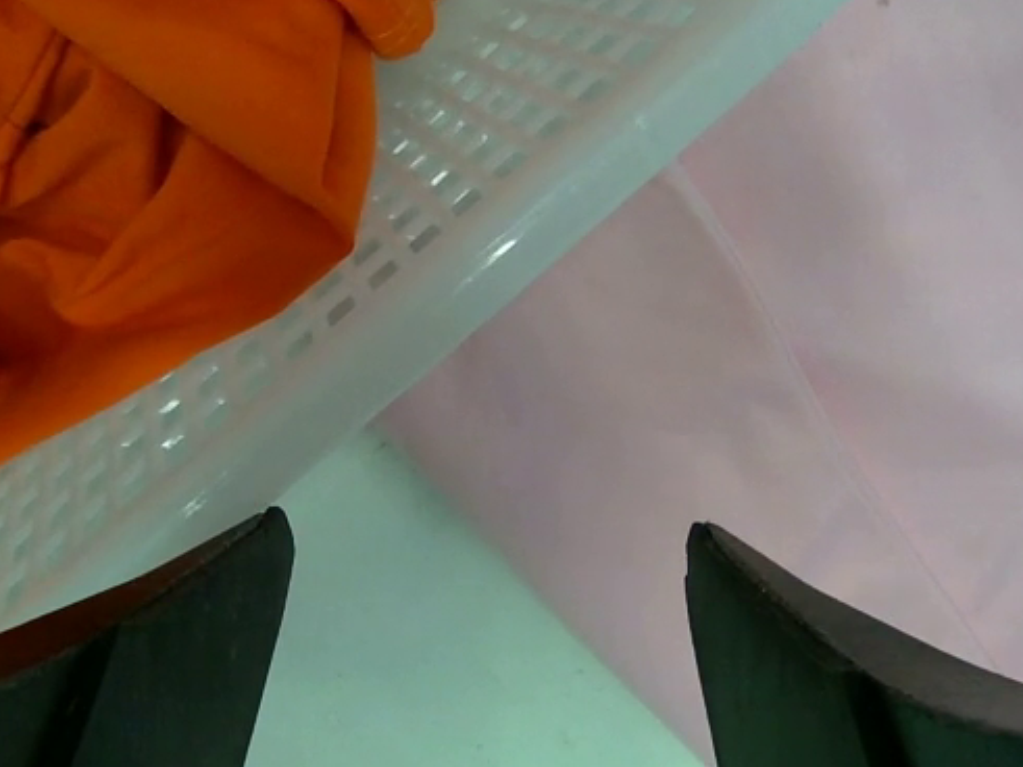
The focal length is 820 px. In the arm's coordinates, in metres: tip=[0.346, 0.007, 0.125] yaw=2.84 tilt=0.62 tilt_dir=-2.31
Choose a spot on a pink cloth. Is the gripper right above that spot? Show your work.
Pink cloth: at (880, 340)
Where the gripper would land: (393, 383)
Offset right in the picture ≈ 0.174 m
Offset up in the picture ≈ 0.007 m
Picture right, in the arm's axes = (cos(yaw), sin(yaw)) = (cos(2.84), sin(2.84)) = (-0.955, 0.297)
Picture up, in the arm's axes = (-sin(yaw), cos(yaw)) = (-0.297, -0.955)
Move = offset right · picture right + offset up · picture up = 0.174 · (-0.955, 0.297) + 0.007 · (-0.297, -0.955) = (-0.168, 0.045) m
Goal = tip + move = (0.346, 0.007) + (-0.168, 0.045) = (0.178, 0.052) m
Length of the move = √((-0.168)² + 0.045²) = 0.174 m
Lined up (within 0.02 m)? 0.174 ≥ 0.02, so no
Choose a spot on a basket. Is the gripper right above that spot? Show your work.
Basket: at (592, 51)
Where the gripper would land: (393, 383)
Offset right in the picture ≈ 0.032 m
Offset up in the picture ≈ 0.086 m
Picture right, in the arm's axes = (cos(yaw), sin(yaw)) = (cos(2.84), sin(2.84)) = (-0.955, 0.297)
Picture up, in the arm's axes = (-sin(yaw), cos(yaw)) = (-0.297, -0.955)
Move = offset right · picture right + offset up · picture up = 0.032 · (-0.955, 0.297) + 0.086 · (-0.297, -0.955) = (-0.056, -0.073) m
Goal = tip + move = (0.346, 0.007) + (-0.056, -0.073) = (0.290, -0.066) m
Length of the move = √((-0.056)² + (-0.073)²) = 0.092 m
Lined up (within 0.02 m)? 0.092 ≥ 0.02, so no
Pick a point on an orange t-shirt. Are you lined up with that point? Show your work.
Orange t-shirt: at (115, 128)
Where the gripper would land: (393, 383)
Offset right in the picture ≈ -0.062 m
Offset up in the picture ≈ 0.071 m
Picture right, in the arm's axes = (cos(yaw), sin(yaw)) = (cos(2.84), sin(2.84)) = (-0.955, 0.297)
Picture up, in the arm's axes = (-sin(yaw), cos(yaw)) = (-0.297, -0.955)
Move = offset right · picture right + offset up · picture up = -0.062 · (-0.955, 0.297) + 0.071 · (-0.297, -0.955) = (0.038, -0.086) m
Goal = tip + move = (0.346, 0.007) + (0.038, -0.086) = (0.384, -0.079) m
Length of the move = √(0.038² + (-0.086)²) = 0.094 m
Lined up (within 0.02 m)? 0.094 ≥ 0.02, so no
